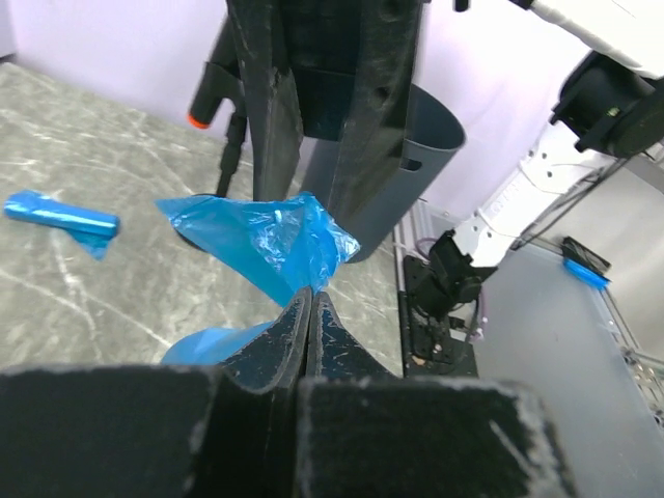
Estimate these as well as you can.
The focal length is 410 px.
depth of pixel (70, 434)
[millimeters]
about 31 millimeters

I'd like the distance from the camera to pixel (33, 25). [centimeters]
about 65.8 centimeters

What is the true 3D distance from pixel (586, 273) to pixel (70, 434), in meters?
about 1.087 meters

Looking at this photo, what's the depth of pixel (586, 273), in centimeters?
about 92.9 centimeters

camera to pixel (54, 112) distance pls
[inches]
about 24.6 inches

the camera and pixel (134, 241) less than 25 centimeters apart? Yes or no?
no

